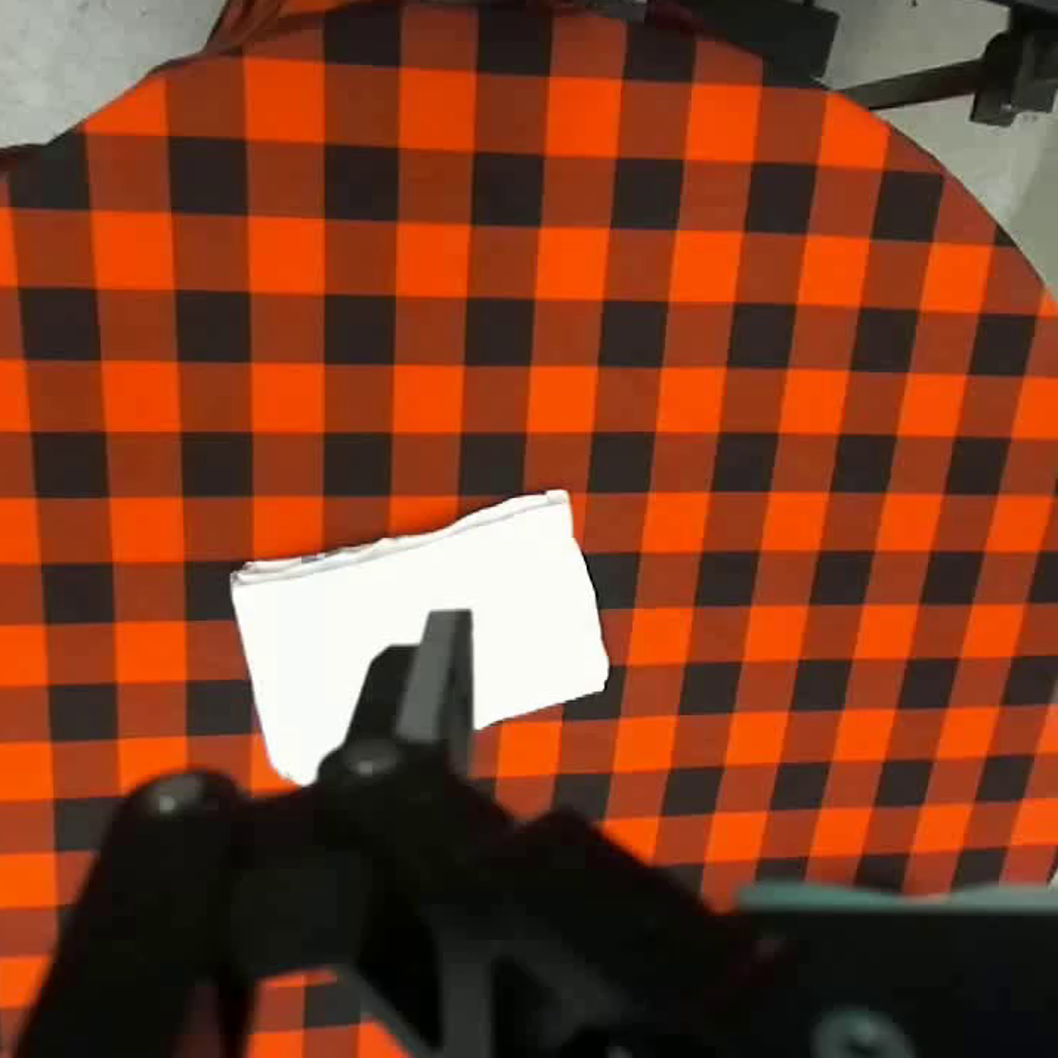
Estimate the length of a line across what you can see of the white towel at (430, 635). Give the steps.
Real size ≈ 22.1 cm
Endpoints: (251, 679), (594, 595)
Size in pixels = sqrt((594 - 251)^2 + (679 - 595)^2) = 353 px
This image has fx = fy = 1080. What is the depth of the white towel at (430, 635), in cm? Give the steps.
Distance from the camera = focal length * real size / size in pixels = 1080 * 22.1 / 353 = 67.6 cm
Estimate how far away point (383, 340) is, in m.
0.629
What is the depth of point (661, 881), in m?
0.090
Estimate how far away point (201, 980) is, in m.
0.085
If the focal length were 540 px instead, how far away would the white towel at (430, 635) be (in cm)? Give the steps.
Distance from the camera = focal length * real size / size in pixels = 540 * 22.1 / 353 = 33.8 cm
